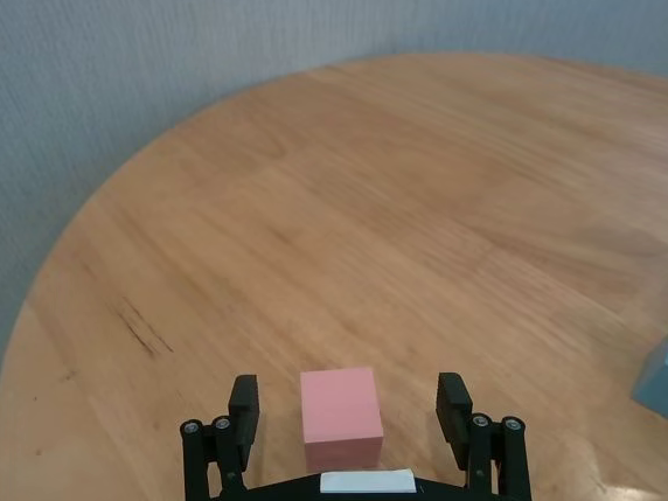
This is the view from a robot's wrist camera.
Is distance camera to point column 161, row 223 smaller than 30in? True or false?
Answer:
True.
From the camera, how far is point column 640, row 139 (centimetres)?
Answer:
37cm.
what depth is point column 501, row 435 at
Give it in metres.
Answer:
0.14m.
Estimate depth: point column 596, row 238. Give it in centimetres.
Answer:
29cm.
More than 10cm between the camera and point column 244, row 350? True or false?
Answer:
True.
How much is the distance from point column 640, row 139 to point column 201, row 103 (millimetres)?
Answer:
374mm.
